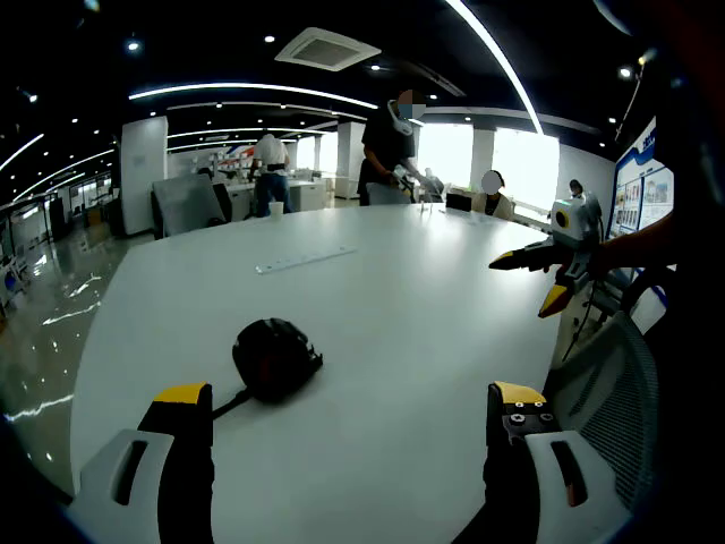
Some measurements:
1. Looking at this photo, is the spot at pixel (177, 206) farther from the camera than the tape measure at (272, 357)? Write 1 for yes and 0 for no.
1
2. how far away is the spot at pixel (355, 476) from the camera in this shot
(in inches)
6.5 inches
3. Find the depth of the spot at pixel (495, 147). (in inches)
161.8 inches
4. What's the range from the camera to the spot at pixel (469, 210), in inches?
71.3 inches
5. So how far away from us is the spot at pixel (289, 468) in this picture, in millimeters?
166 millimeters
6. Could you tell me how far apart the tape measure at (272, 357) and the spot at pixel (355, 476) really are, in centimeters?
14.7 centimeters
